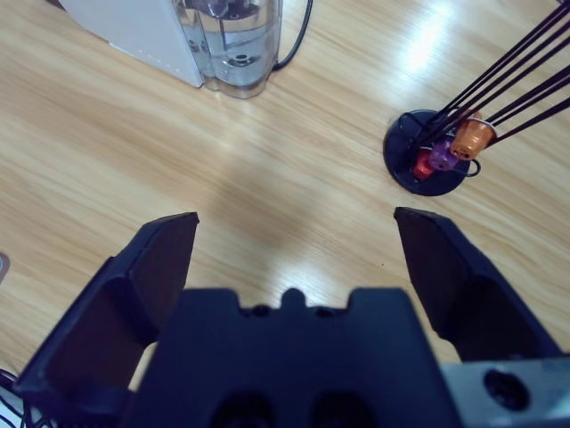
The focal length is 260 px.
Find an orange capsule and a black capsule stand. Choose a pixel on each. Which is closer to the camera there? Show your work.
Orange capsule: at (476, 133), depth ≈ 22.8 cm
Black capsule stand: at (419, 128), depth ≈ 32.7 cm
Comparison: 22.8 < 32.7
Closer: orange capsule
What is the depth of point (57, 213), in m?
0.290
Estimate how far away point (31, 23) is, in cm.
31.1
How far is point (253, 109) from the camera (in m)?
0.324
